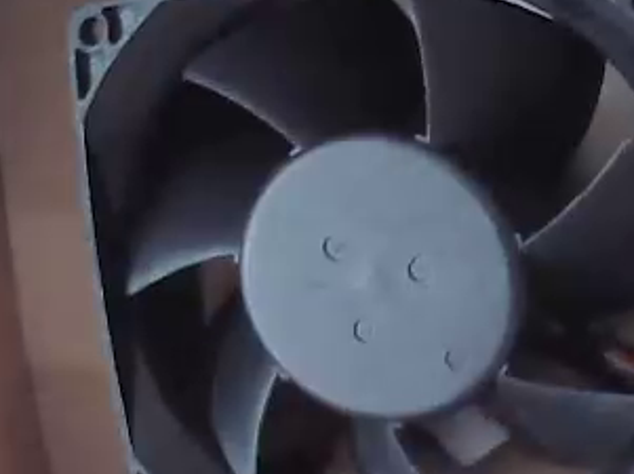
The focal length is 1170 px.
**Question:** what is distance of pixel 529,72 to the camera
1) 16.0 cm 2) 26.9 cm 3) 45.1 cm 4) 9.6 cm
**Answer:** 1)

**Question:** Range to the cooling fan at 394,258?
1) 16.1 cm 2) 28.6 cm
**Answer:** 1)

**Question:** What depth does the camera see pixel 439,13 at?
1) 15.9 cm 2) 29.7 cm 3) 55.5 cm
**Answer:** 1)

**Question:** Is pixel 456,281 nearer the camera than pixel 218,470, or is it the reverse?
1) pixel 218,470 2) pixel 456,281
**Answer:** 2)

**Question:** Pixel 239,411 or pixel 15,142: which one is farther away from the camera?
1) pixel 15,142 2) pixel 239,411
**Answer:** 1)

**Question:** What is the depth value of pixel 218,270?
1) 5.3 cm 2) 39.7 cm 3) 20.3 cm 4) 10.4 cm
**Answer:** 3)

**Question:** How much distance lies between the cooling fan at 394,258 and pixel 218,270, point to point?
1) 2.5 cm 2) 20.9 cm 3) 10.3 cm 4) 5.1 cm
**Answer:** 4)

